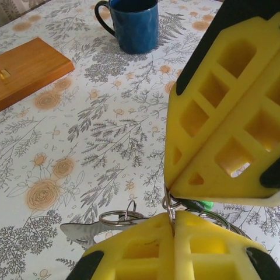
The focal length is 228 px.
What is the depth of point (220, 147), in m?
0.069
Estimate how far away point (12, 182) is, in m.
0.295
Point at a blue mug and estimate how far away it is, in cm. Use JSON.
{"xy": [132, 23], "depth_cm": 39.7}
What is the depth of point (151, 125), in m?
0.351
